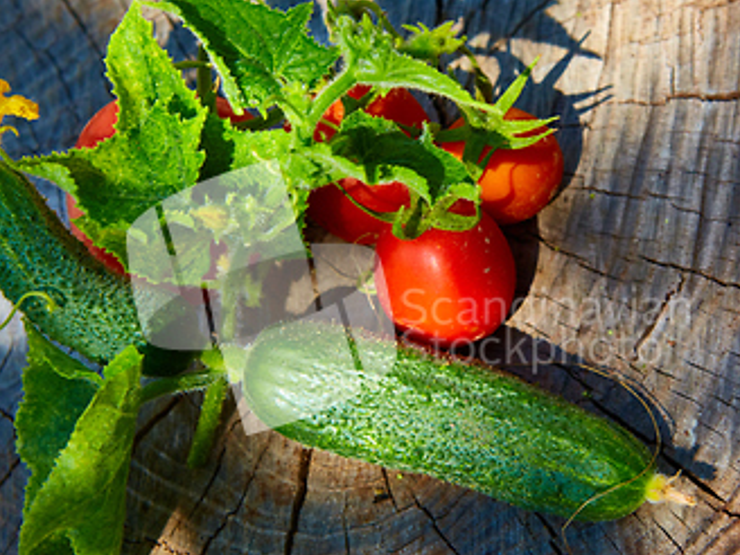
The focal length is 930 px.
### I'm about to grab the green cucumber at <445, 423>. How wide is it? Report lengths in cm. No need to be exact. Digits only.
3

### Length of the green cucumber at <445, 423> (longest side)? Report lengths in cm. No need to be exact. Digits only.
11

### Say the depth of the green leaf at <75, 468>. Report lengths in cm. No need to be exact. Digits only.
21

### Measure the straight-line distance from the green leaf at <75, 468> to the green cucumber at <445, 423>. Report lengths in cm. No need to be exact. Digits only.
9

